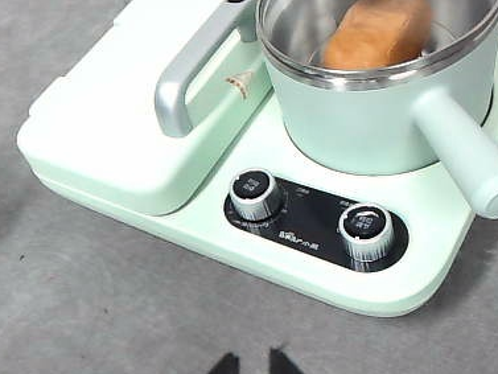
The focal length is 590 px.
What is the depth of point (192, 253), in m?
0.481
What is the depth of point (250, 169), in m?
0.419
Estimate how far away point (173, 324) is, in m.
0.447
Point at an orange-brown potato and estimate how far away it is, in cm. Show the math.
Location: (386, 29)
Opposite edges: (327, 46), (431, 15)
Size in the image = sqrt((431 - 327)**2 + (46 - 15)**2) = 109 px
Actual size ~ 7.2 cm
Distance = focal length * actual size / size in the image = 590 * 7.2 / 109 = 39.0 cm
